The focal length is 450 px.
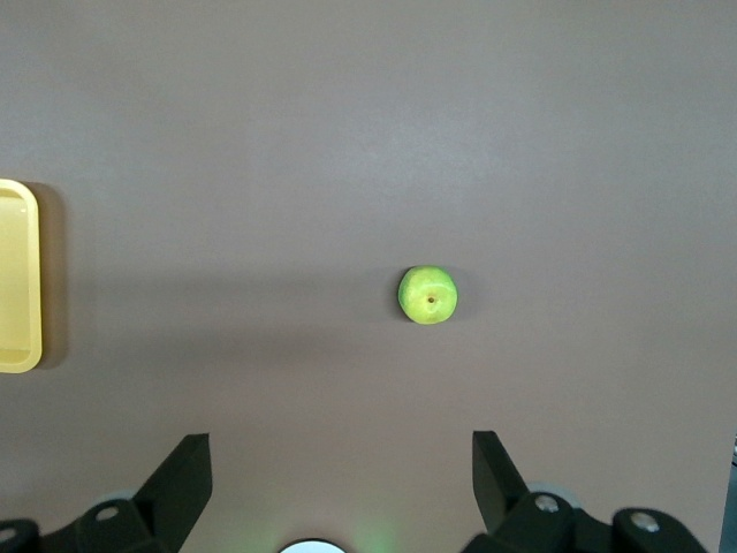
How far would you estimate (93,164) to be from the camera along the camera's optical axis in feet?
1.97

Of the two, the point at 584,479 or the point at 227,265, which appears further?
the point at 584,479

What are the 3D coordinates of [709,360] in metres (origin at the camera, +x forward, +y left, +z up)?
(0.687, -0.528, -0.127)

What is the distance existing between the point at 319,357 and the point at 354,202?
23.4cm

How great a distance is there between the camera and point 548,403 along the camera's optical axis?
690mm

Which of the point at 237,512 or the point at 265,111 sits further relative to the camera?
the point at 237,512

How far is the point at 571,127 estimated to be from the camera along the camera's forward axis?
618 millimetres

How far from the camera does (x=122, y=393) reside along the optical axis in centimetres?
66.0

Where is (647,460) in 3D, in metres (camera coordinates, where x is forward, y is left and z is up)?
(0.714, -0.447, -0.294)

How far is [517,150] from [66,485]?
0.84m

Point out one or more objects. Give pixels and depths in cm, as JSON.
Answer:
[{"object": "apple", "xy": [428, 296], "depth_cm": 59.4}]

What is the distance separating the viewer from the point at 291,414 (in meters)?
0.68

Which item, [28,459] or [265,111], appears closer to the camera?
[265,111]

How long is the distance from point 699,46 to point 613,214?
0.25m

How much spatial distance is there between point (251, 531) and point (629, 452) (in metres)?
0.62

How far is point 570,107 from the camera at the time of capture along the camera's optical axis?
61.4 cm

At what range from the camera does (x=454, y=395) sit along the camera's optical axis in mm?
682

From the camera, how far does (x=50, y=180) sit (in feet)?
1.98
